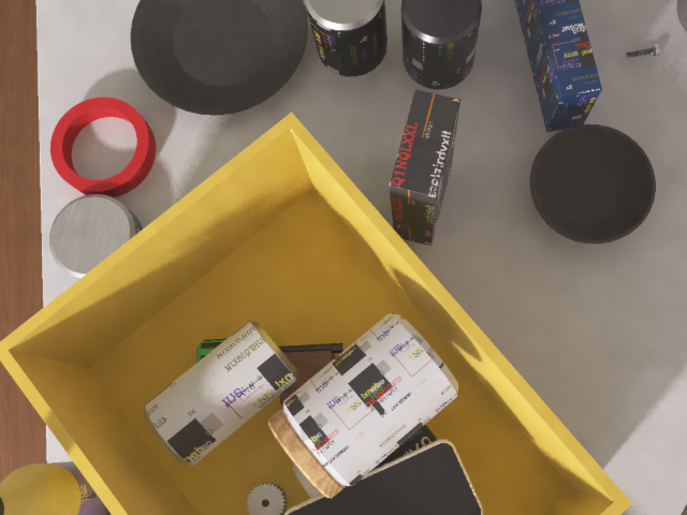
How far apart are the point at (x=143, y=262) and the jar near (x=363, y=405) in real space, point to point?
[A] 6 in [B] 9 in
[B]
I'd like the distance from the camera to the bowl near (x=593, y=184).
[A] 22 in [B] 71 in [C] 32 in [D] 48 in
[C]
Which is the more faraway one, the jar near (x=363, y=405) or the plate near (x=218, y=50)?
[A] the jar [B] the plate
[B]
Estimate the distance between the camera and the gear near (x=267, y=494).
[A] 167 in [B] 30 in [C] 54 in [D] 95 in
[B]
